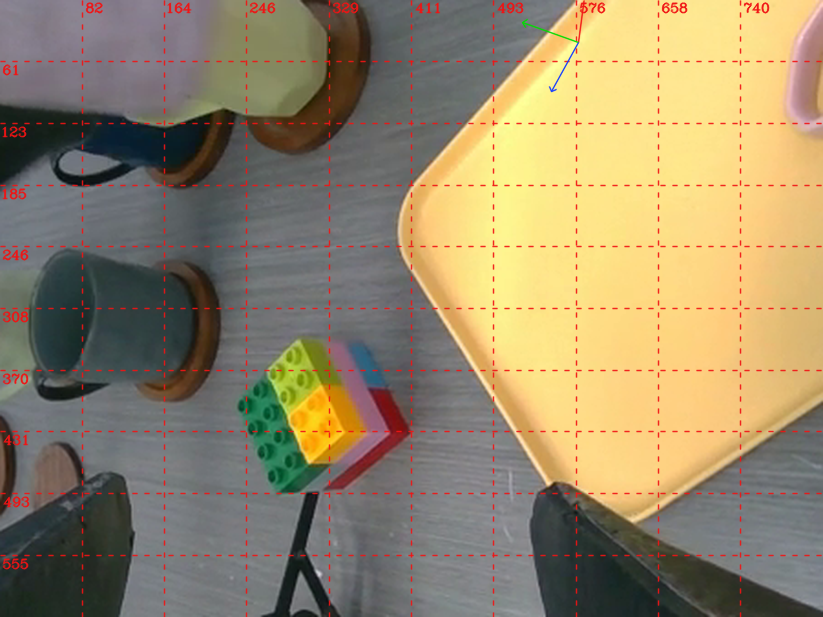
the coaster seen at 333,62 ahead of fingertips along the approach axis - 399 mm
